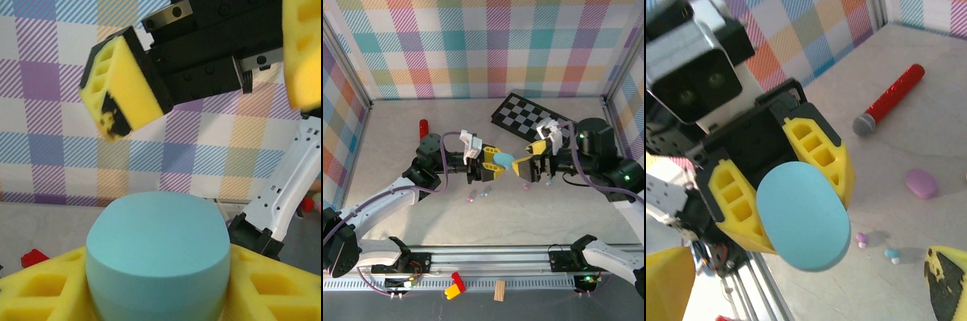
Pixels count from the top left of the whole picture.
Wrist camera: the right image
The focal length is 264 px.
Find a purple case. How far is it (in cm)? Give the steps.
Pixel: (921, 183)
Opposite edges: (909, 170), (934, 196)
Apparent span = √((934 − 909)² + (196 − 170)²) = 36 px
True span ≈ 6.1 cm
Distance from the camera = focal length × true span / apparent span = 264 × 6.1 / 36 = 44.7 cm
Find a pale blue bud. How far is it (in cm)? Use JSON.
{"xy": [891, 254], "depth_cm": 42.2}
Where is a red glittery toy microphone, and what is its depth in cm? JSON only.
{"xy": [889, 99], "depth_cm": 59.3}
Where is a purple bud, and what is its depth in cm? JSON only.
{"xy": [862, 238], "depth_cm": 45.6}
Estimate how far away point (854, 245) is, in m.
0.467
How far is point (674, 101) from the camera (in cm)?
13.5
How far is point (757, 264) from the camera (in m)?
0.520
